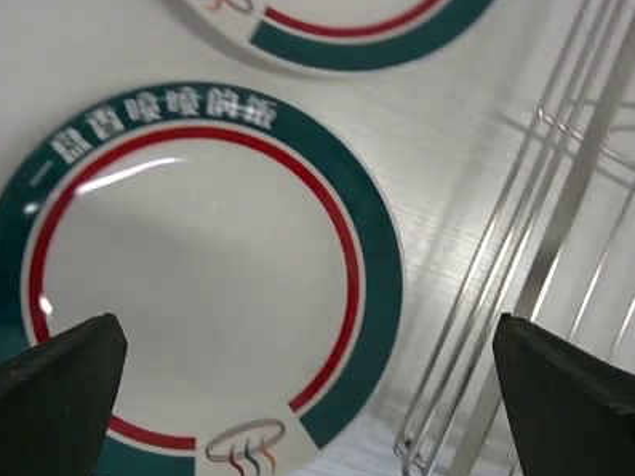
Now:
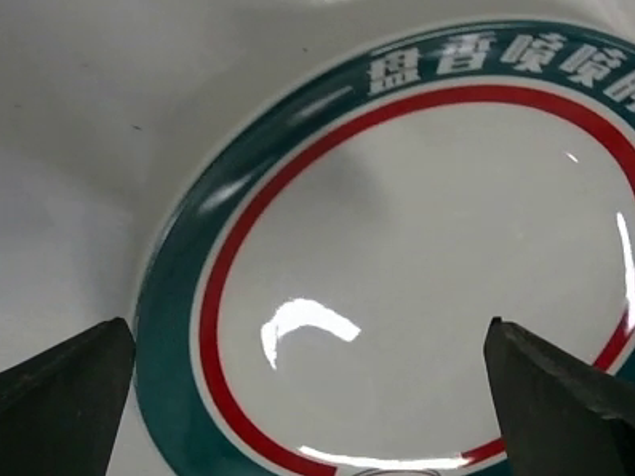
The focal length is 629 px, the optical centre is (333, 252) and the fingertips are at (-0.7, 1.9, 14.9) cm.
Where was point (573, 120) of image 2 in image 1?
[210, 136]
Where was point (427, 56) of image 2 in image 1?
[83, 130]
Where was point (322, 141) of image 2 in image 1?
[59, 201]
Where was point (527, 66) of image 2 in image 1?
[150, 117]
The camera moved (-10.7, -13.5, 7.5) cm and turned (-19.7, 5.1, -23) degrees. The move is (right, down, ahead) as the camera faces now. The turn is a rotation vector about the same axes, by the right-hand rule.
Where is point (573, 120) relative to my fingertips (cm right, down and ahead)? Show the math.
Same point in image 1: (210, 136)
Lens distortion: small
Corrected for the turn = (210, 136) rotated by (19.7, -5.1, 23) degrees = (242, -174)
Disparity in x = 242 - 573 = -331 px
Pixels from centre = 242 - 333 = -91 px
Depth = (focal length * move right - pixels from centre * move ahead) / disparity = (629 * (-10.7) - (-91) * 7.5) / (-331) = (-6730.3 - (-682.5)) / (-331) = -6047.8 / (-331) = 18.3 cm
Right of the camera = (x - centre x) * depth / focal length = (573 - 333) * 18.3 / 629 = 7.0 cm
Down from the camera = (y - centre y) * depth / focal length = (120 - 252) * 18.3 / 629 = -3.8 cm
Offset = (right, down, depth) - fingertips = (7.0, -3.8, 18.3) - (-0.7, 1.9, 14.9) = (7.7, -5.7, 3.4) cm
Between the fingers? no
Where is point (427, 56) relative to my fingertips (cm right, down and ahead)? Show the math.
Same point in image 1: (83, 130)
Lens distortion: small
Corrected for the turn = (83, 130) rotated by (19.7, -5.1, 23) degrees = (98, -255)
Disparity in x = 98 - 427 = -329 px
Pixels from centre = 98 - 333 = -235 px
Depth = (focal length * move right - pixels from centre * move ahead) / disparity = (629 * (-10.7) - (-235) * 7.5) / (-329) = (-6730.3 - (-1762.5)) / (-329) = -4967.8 / (-329) = 15.1 cm
Right of the camera = (x - centre x) * depth / focal length = (427 - 333) * 15.1 / 629 = 2.3 cm
Down from the camera = (y - centre y) * depth / focal length = (56 - 252) * 15.1 / 629 = -4.7 cm
Offset = (right, down, depth) - fingertips = (2.3, -4.7, 15.1) - (-0.7, 1.9, 14.9) = (3.0, -6.6, 0.2) cm
Between the fingers? no
